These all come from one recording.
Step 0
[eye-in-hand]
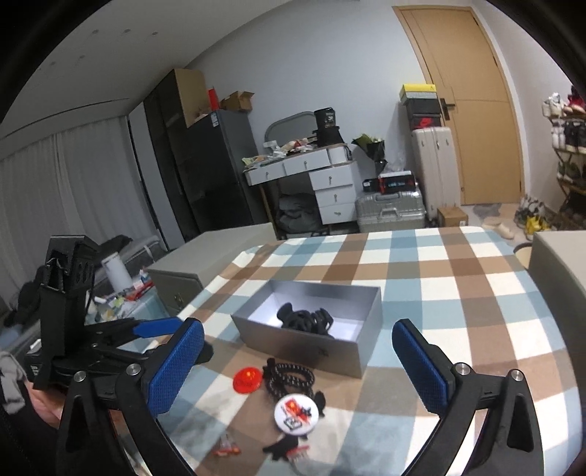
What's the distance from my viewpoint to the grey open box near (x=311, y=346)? 0.233 m
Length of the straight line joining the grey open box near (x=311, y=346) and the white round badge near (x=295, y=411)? 0.076 m
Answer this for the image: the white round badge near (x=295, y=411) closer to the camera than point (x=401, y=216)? yes
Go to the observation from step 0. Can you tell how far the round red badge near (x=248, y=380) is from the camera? 0.250 m
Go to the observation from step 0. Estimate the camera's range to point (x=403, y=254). 0.448 m
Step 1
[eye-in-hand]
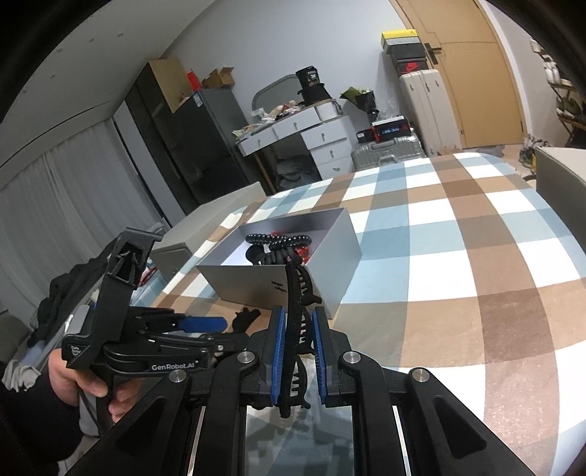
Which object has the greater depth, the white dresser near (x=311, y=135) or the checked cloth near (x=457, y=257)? the white dresser
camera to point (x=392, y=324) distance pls 0.166 m
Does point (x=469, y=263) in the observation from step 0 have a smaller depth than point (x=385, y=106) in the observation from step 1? yes
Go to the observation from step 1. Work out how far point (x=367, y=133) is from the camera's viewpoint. 1.335 m
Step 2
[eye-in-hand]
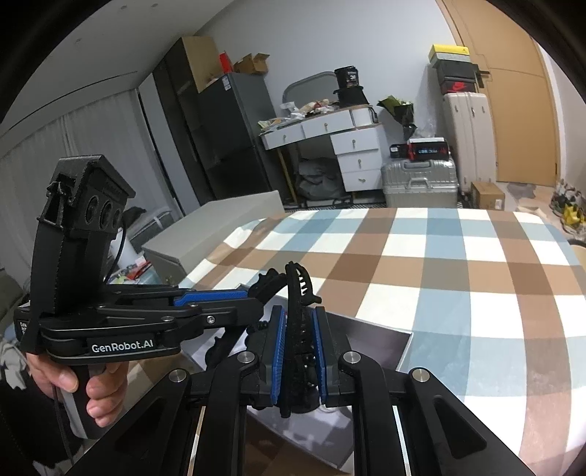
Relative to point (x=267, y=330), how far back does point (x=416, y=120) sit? 1.337 m
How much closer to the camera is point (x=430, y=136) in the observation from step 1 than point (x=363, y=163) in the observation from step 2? 0.300 m
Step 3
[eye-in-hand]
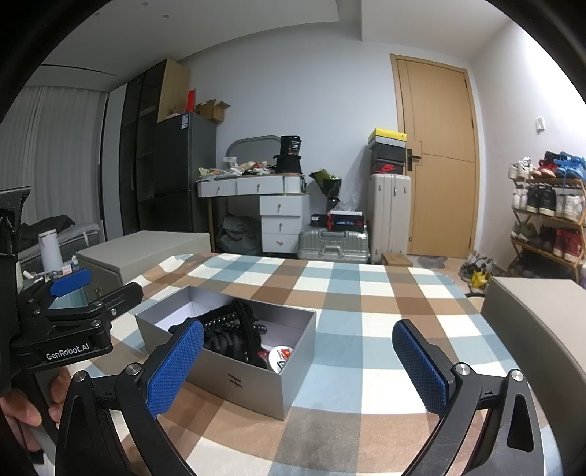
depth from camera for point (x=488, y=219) 1.645 m
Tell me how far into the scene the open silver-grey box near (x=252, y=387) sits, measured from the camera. 0.154 m
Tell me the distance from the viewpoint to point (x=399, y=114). 1.696 m
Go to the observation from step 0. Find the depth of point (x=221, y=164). 1.980 m
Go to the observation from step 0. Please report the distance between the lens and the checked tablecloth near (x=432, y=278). 0.343 m
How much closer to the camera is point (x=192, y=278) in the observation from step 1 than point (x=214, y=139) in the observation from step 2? 1.533 m
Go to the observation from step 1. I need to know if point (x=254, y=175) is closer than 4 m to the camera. yes
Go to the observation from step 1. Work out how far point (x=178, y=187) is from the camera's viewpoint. 2.525 m
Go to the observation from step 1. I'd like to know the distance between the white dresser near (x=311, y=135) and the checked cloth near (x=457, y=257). 1.671 m
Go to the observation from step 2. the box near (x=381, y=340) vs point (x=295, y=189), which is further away point (x=295, y=189)
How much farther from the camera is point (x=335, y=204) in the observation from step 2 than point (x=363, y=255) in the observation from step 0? 1.261 m
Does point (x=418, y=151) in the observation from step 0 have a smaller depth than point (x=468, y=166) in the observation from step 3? yes
